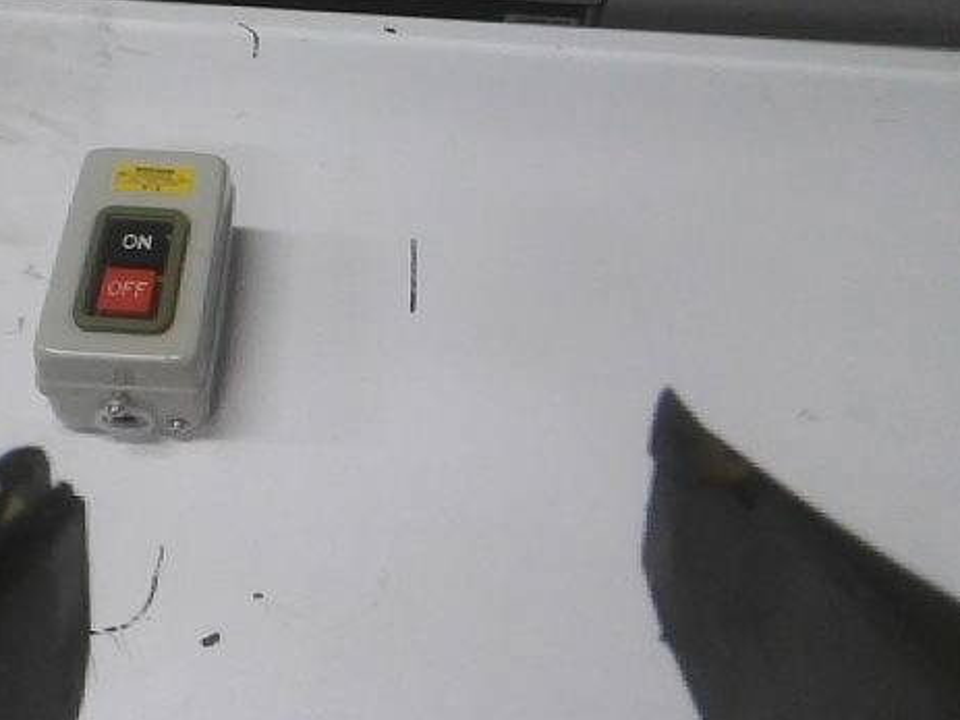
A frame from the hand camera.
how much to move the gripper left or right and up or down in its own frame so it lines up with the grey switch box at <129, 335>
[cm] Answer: 7.3 centimeters to the left / 7.8 centimeters down
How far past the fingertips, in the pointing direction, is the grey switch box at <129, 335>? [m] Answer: 0.204 meters
